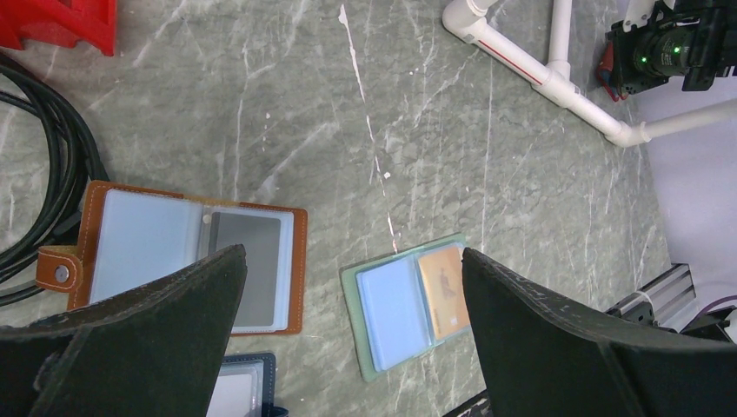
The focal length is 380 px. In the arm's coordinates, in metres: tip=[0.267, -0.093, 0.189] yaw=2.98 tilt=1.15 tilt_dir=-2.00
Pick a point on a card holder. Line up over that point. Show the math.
Card holder: at (402, 288)
Where the gripper would land: (247, 266)
Offset right in the picture ~ 0.147 m
Offset up in the picture ~ -0.017 m
Picture right, in the arm's axes = (cos(yaw), sin(yaw)) = (cos(2.98), sin(2.98)) = (-0.987, 0.161)
Picture up, in the arm's axes = (-sin(yaw), cos(yaw)) = (-0.161, -0.987)
Move = offset right * picture right + offset up * picture up = 0.147 * (-0.987, 0.161) + (-0.017) * (-0.161, -0.987) = (-0.142, 0.040) m
New position = tip + move = (0.267, -0.093) + (-0.142, 0.040) = (0.125, -0.053) m
Length of the move = sqrt((-0.142)**2 + 0.040**2) = 0.148 m
Lined up already (within 0.02 m)? 0.148 >= 0.02, so no
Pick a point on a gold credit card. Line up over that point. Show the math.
Gold credit card: at (441, 262)
Where the gripper would land: (247, 266)
Offset right in the picture ~ 0.196 m
Offset up in the picture ~ 0.011 m
Picture right, in the arm's axes = (cos(yaw), sin(yaw)) = (cos(2.98), sin(2.98)) = (-0.987, 0.161)
Picture up, in the arm's axes = (-sin(yaw), cos(yaw)) = (-0.161, -0.987)
Move = offset right * picture right + offset up * picture up = 0.196 * (-0.987, 0.161) + 0.011 * (-0.161, -0.987) = (-0.195, 0.021) m
New position = tip + move = (0.267, -0.093) + (-0.195, 0.021) = (0.072, -0.072) m
Length of the move = sqrt((-0.195)**2 + 0.021**2) = 0.196 m
Lined up already (within 0.02 m)? 0.196 >= 0.02, so no
